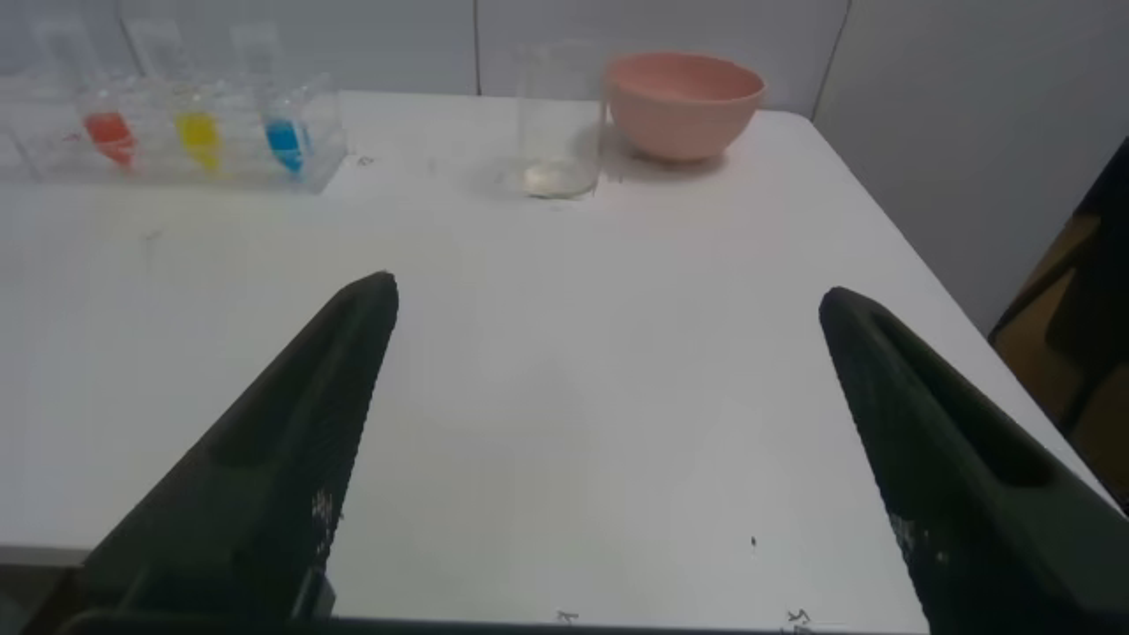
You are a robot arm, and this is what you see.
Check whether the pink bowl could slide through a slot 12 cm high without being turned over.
yep
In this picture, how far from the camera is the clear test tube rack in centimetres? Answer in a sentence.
The camera is 50.4 cm from the clear test tube rack.
